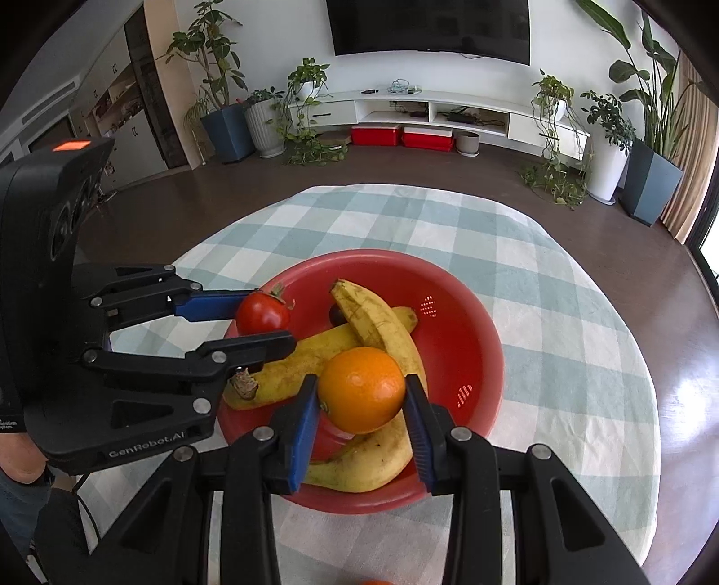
Input: Is the red tomato at pixel x=262, y=314 at a shallower depth than the blue-and-white checked cloth at pixel x=562, y=293? Format: JSON
Output: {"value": true}
Input: distance from camera to the large orange at pixel x=362, y=389? [mm] Format: JSON
Output: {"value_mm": 98}
Input: distance camera the red bowl at pixel x=477, y=342
[mm] Format: JSON
Output: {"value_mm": 171}
Input: Point x=373, y=324 — depth? [mm] Format: JSON
Output: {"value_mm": 176}
Input: How far is the red bowl at pixel x=477, y=342 away from the large orange at pixel x=362, y=389? [mm] Format: JSON
Output: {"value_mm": 106}
Input: How far does the camera sit from point x=366, y=85? [mm] Format: JSON
Output: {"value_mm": 1526}
